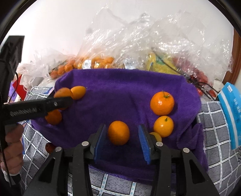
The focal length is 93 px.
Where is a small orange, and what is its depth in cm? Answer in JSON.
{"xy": [118, 132], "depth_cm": 12.0}
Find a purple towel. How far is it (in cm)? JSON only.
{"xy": [120, 90], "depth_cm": 21.4}
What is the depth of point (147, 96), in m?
0.192
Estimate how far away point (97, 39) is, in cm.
25.3
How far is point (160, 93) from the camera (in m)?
0.147
